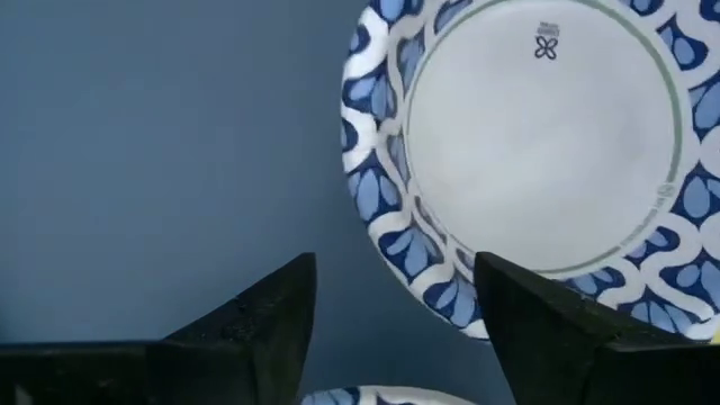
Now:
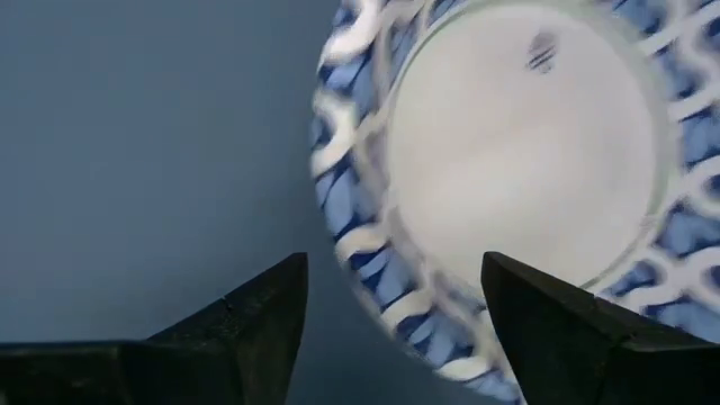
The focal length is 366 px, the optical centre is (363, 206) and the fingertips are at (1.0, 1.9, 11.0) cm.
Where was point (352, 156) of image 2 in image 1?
[376, 155]
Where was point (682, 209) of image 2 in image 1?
[699, 174]
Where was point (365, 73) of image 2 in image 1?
[380, 86]
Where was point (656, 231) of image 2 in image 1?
[673, 197]
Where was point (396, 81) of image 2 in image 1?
[410, 87]
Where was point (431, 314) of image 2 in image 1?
[454, 281]
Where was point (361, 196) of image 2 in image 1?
[387, 187]
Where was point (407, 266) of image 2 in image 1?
[430, 243]
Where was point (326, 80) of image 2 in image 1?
[349, 95]
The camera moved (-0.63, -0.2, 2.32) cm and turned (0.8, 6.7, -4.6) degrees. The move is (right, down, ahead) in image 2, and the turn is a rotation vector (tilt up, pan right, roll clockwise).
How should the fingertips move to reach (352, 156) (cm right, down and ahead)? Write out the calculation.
Match in image 1: (376, 155)
Lens distortion: small
Without the rotation = (376, 155) rotated by (-0.8, -6.7, 4.6) degrees = (337, 160)
Shift in x = 337 - 352 = -15 px
Pixels from centre = 337 - 363 = -26 px
Depth = (focal length × move right - pixels from centre × move ahead) / shift = (366 × (-0.63) - (-26) × 2.32) / (-15) = (-230.58 - (-60.32)) / (-15) = -170.26 / (-15) = 11.4 cm
Right of the camera = (x - centre x) × depth / focal length = (352 - 363) × 11.4 / 366 = -0.3 cm
Down from the camera = (y - centre y) × depth / focal length = (156 - 206) × 11.4 / 366 = -1.6 cm
From the fingertips = (right, down, depth) - fingertips = (-0.3, -1.6, 11.4) - (1.0, 1.9, 11.0) = (-1.3, -3.5, 0.4) cm
If I closed now, would that point be between the fingertips? no
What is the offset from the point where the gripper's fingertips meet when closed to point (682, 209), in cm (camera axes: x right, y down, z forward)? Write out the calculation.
Match in image 1: (699, 174)
Lens distortion: small
Without the rotation = (699, 174) rotated by (-0.8, -6.7, 4.6) degrees = (628, 205)
Shift in x = 628 - 682 = -54 px
Pixels from centre = 628 - 363 = 265 px
Depth = (focal length × move right - pixels from centre × move ahead) / shift = (366 × (-0.63) - 265 × 2.32) / (-54) = (-230.58 - 614.8) / (-54) = -845.38 / (-54) = 15.7 cm
Right of the camera ≈ 13.9 cm
Down from the camera ≈ 0.1 cm
From the fingertips = (right, down, depth) - fingertips = (13.9, 0.1, 15.7) - (1.0, 1.9, 11.0) = (12.9, -1.8, 4.7) cm
If I closed now, would that point be between the fingertips? no
